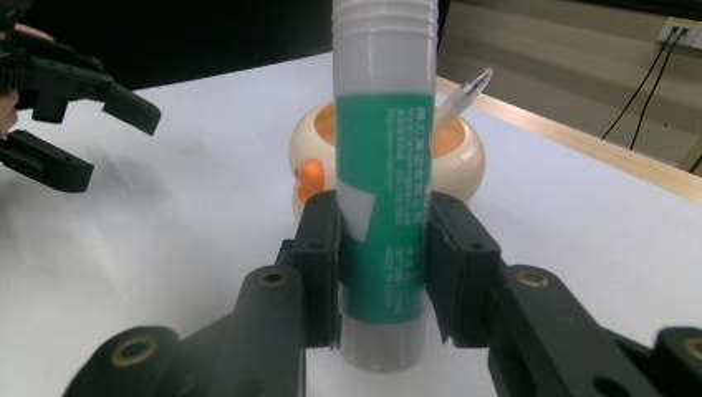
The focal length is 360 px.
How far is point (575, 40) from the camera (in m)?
1.250
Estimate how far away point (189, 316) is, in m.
0.202
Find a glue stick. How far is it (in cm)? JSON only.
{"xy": [383, 28], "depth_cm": 8.0}
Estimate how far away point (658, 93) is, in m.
1.128
